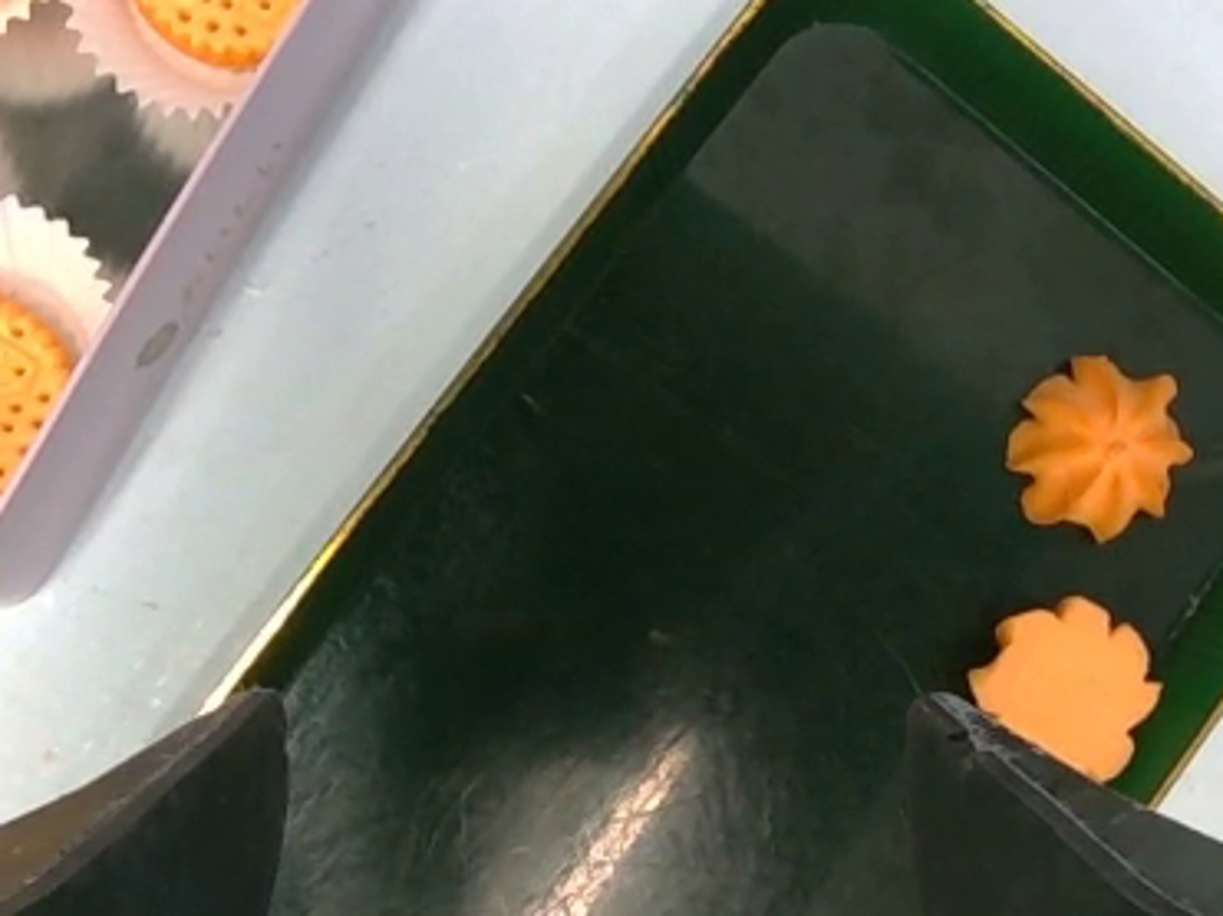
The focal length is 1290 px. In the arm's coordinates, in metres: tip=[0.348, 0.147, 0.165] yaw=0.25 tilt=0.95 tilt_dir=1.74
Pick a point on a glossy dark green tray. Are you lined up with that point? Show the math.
Glossy dark green tray: at (621, 601)
Going straight down, the gripper lands at: (524, 683)
Gap right in the image ≈ 0.022 m
Gap up in the image ≈ 0.018 m
Image right, in the arm's axes = (cos(yaw), sin(yaw)) = (cos(0.25), sin(0.25)) = (0.969, 0.247)
Image up, in the arm's axes = (-sin(yaw), cos(yaw)) = (-0.247, 0.969)
Move = gap right · image right + gap up · image up = 0.022 · (0.969, 0.247) + 0.018 · (-0.247, 0.969) = (0.017, 0.023) m
Target = tip + move = (0.348, 0.147) + (0.017, 0.023) = (0.365, 0.170) m
Length of the move = √(0.017² + 0.023²) = 0.029 m
Lined up (within 0.02 m)? 0.029 ≥ 0.02, so no
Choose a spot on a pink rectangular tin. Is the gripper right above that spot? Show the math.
Pink rectangular tin: at (179, 288)
Going straight down, the gripper lands at: (524, 683)
Gap right in the image ≈ -0.071 m
Gap up in the image ≈ 0.081 m
Image right, in the arm's axes = (cos(yaw), sin(yaw)) = (cos(0.25), sin(0.25)) = (0.969, 0.247)
Image up, in the arm's axes = (-sin(yaw), cos(yaw)) = (-0.247, 0.969)
Move = gap right · image right + gap up · image up = -0.071 · (0.969, 0.247) + 0.081 · (-0.247, 0.969) = (-0.089, 0.061) m
Target = tip + move = (0.348, 0.147) + (-0.089, 0.061) = (0.259, 0.208) m
Length of the move = √((-0.089)² + 0.061²) = 0.108 m
Lined up (within 0.02 m)? 0.108 ≥ 0.02, so no
